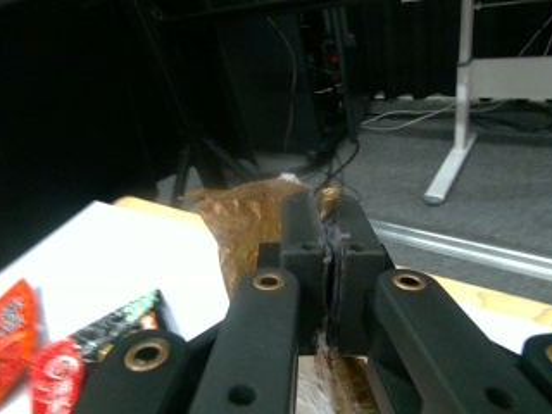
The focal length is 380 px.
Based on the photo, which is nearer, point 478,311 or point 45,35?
point 478,311

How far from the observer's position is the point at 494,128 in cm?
168.5

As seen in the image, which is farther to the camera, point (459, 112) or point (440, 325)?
point (459, 112)

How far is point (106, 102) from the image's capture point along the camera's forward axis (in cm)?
135.7

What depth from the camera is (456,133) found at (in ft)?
5.086

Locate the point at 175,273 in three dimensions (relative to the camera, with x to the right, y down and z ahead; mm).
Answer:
(-132, 87, 493)

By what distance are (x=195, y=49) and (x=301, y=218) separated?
143.7 cm

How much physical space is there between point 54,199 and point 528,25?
1.818 m

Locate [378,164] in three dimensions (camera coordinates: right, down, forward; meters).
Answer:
(0.462, -0.190, 1.680)

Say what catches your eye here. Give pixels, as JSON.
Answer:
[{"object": "bag", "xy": [245, 219]}]

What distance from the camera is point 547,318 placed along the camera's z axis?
334 millimetres

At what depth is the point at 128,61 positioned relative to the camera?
1.405m

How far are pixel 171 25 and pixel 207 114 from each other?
374 mm

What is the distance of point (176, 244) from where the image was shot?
54.1cm

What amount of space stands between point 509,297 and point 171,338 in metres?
0.398

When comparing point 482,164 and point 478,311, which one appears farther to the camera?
point 482,164

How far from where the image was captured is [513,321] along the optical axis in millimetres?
333

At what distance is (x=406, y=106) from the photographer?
2.041 m
